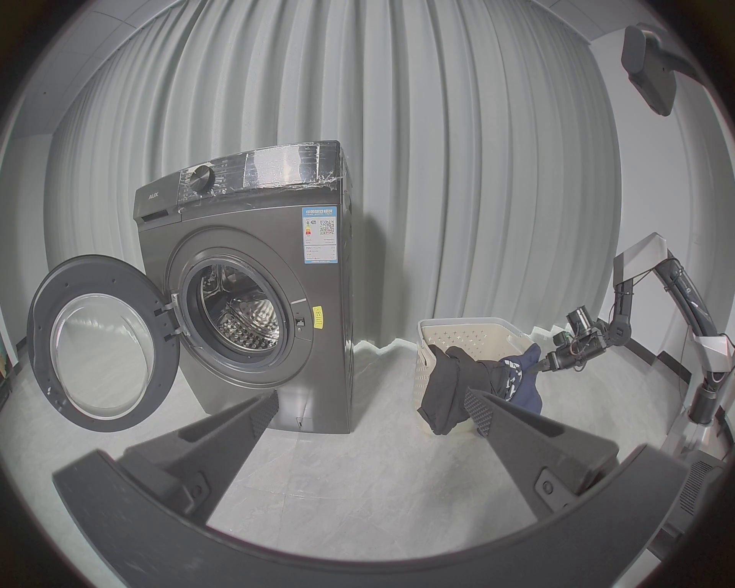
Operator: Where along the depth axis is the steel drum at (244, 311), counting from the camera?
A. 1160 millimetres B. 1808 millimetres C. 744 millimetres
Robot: C
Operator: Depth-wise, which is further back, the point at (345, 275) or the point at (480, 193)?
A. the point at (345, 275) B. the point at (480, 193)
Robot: B
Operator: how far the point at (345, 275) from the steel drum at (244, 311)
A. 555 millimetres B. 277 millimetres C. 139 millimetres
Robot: A
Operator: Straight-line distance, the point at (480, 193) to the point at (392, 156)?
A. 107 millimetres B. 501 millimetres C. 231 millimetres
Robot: B
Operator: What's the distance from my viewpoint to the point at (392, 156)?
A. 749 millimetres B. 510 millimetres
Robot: A
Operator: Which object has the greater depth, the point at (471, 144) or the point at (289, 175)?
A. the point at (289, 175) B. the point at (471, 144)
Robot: B
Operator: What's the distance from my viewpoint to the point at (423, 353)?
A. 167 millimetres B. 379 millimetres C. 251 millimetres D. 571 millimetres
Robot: D
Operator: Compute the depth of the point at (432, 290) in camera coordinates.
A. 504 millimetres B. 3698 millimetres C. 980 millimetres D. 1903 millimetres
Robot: C
